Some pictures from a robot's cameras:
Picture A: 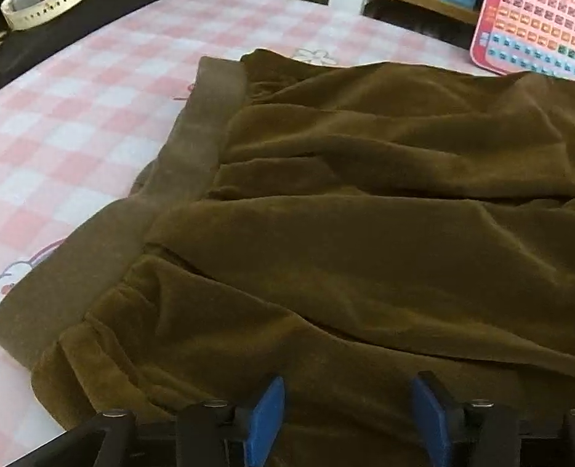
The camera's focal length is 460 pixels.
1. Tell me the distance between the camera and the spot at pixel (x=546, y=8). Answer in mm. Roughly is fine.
roughly 382 millimeters
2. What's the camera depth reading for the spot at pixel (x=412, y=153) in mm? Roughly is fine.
roughly 215 millimeters
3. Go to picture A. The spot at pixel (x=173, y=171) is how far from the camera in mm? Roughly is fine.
roughly 214 millimeters
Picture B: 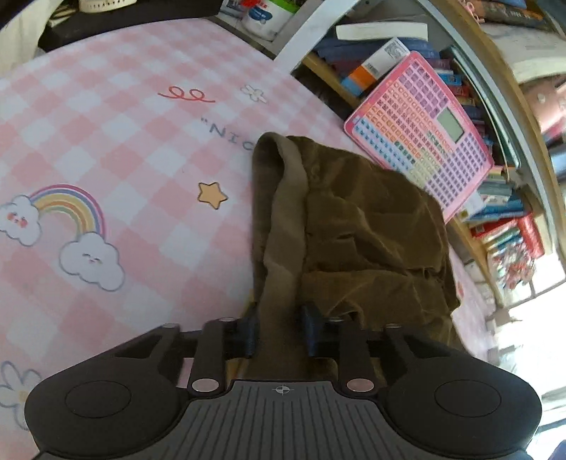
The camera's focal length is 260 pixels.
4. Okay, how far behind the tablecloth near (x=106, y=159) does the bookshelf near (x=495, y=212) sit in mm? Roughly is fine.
roughly 366 millimeters
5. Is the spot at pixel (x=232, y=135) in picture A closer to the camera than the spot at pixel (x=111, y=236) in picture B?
no
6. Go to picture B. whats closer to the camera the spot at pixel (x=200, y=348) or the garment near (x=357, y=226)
the spot at pixel (x=200, y=348)
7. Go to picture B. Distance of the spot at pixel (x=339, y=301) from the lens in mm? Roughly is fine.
roughly 161 millimeters
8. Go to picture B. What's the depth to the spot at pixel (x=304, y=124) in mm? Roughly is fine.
roughly 337 millimeters
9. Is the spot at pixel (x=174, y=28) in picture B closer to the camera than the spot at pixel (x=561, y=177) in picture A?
no
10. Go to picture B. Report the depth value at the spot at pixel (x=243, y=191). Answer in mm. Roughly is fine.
roughly 217 millimeters
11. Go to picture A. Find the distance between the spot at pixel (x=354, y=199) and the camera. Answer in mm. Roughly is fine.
roughly 188 millimeters
